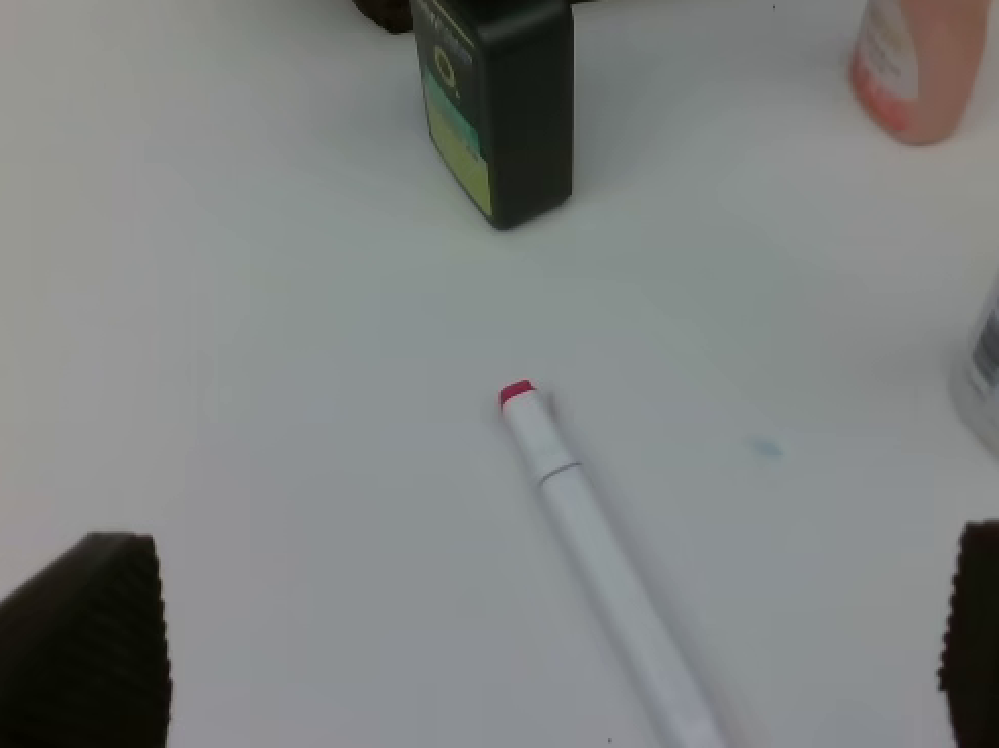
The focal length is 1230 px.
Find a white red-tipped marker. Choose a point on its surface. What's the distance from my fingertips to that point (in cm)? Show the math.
Where the fingertips would meet: pixel (556, 569), depth ~ 12.4 cm
White red-tipped marker: pixel (603, 568), depth ~ 39.6 cm
Ahead = object depth - fingertip depth = 39.6 - 12.4 = 27.2 cm
Right of the fingertips ~ 2.2 cm
Down from the fingertips ~ 6.6 cm
Distance = sqrt(ahead**2 + right**2 + down**2) = sqrt(27.2**2 + 2.2**2 + 6.6**2) = 28.1 cm
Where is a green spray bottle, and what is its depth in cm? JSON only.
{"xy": [495, 100], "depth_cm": 41.3}
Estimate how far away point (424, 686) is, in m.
0.38
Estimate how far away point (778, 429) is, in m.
0.43
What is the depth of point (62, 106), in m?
0.52
